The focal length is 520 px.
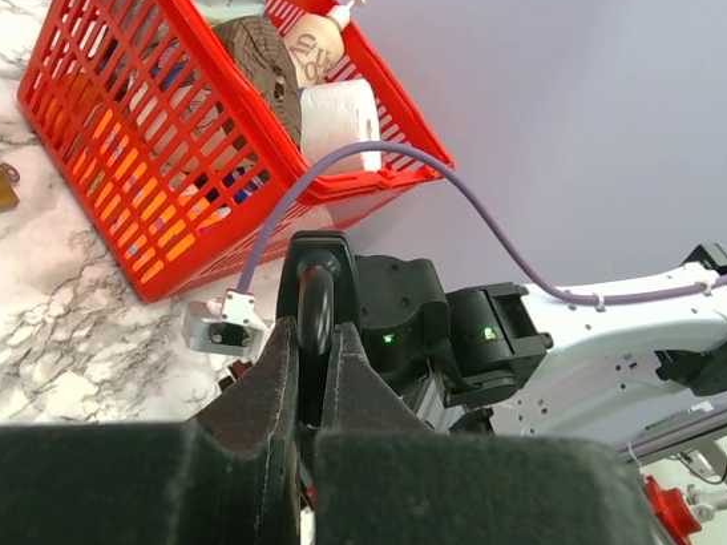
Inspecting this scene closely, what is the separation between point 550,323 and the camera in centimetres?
38.8

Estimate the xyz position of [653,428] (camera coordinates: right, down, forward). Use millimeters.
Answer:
(478, 258, 874)

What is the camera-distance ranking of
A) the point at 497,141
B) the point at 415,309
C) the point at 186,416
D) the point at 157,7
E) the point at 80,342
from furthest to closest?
the point at 497,141
the point at 186,416
the point at 80,342
the point at 157,7
the point at 415,309

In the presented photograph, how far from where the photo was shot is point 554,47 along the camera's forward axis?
2.432 feet

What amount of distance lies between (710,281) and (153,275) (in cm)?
47.6

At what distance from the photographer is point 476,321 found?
14.72 inches

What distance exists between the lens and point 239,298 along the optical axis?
0.331 metres

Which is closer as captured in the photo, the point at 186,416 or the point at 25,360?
the point at 25,360

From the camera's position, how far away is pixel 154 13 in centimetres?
39.2

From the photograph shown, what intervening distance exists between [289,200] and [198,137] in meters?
0.123

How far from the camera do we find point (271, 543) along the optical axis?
0.063 metres

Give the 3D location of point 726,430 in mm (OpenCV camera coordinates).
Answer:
(551, 239, 809)

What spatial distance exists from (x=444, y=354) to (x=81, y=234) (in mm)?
361

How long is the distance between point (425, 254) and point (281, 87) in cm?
51.0

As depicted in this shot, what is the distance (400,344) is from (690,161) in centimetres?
61.2

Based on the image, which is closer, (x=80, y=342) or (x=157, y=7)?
(x=157, y=7)

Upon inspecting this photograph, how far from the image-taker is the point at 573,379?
21.54 inches

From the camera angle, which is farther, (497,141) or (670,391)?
(497,141)

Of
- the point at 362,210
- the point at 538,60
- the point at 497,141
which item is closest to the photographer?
the point at 362,210

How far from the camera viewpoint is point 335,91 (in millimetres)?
507

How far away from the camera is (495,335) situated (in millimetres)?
366

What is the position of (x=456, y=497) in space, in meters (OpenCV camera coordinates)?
(0.006, 0.014, 0.032)

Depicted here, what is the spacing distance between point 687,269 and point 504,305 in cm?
17.9
